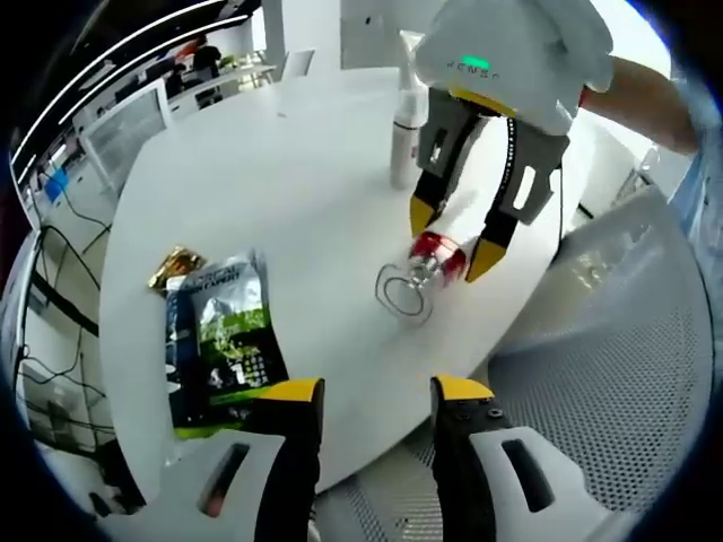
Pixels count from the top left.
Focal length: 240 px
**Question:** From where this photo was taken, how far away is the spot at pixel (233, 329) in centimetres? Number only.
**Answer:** 17.0

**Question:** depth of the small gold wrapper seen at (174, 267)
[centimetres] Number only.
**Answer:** 20.4

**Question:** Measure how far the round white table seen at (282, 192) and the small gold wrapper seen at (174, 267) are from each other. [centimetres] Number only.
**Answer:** 15.9

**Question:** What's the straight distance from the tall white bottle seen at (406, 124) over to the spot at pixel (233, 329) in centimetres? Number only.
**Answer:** 24.6

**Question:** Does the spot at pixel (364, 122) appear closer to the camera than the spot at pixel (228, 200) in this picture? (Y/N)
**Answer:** N

